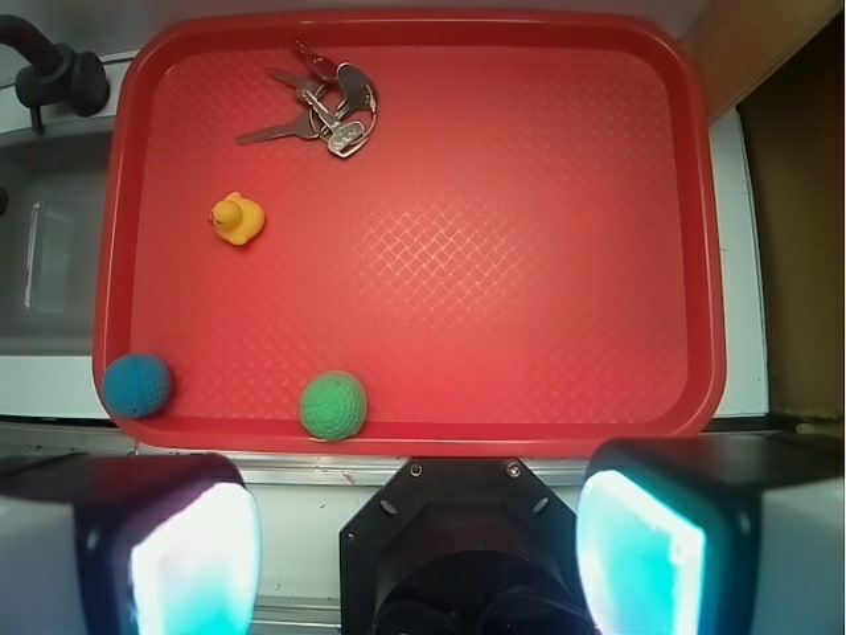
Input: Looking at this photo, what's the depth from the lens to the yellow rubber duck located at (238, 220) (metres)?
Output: 0.284
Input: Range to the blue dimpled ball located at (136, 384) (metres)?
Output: 0.261
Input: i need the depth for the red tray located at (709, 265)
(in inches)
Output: 10.8
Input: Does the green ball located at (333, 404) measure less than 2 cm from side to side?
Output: no
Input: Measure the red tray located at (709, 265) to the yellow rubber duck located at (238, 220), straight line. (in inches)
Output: 12.2
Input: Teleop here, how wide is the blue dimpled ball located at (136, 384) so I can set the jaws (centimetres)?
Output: 4.0
